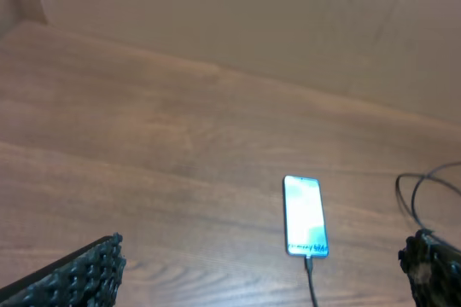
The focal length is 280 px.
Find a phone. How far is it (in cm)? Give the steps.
Pixel: (304, 216)
Opposite edges: (285, 217), (323, 215)
Size in the image = sqrt((323 - 285)^2 + (217 - 215)^2) = 38 px
Actual size: about 7.5 cm
Distance from the camera = focal length * actual size / size in the image = 280 * 7.5 / 38 = 55.3 cm
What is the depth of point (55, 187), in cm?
45.5
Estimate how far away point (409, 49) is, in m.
0.692
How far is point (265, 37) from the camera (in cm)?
69.4
